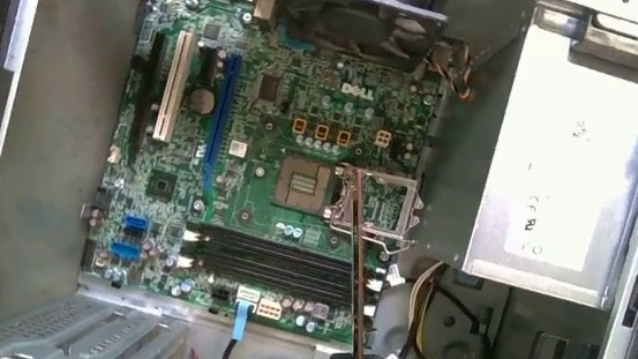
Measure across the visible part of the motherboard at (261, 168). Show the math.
True span ≈ 24.8 cm
Opposite edges: (118, 125), (416, 215)
Span in pixels = √((416 - 118)² + (215 - 125)²) = 311 px
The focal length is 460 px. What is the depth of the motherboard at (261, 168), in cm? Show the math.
Distance from the camera = focal length × true span / span in pixels = 460 × 24.8 / 311 = 36.7 cm
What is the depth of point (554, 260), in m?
0.235
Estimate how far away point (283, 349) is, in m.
0.392
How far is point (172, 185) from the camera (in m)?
0.368
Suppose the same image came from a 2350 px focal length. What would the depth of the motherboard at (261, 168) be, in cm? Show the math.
Distance from the camera = focal length × true span / span in pixels = 2350 × 24.8 / 311 = 187.4 cm
